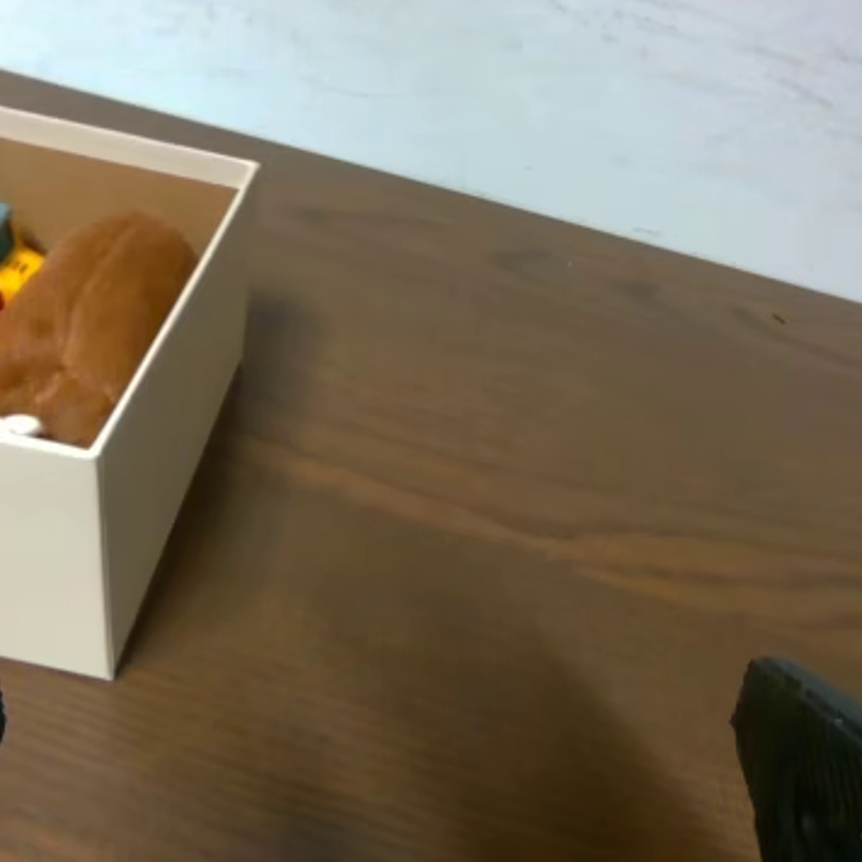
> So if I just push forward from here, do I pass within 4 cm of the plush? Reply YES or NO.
NO
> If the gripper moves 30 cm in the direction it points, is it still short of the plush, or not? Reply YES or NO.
NO
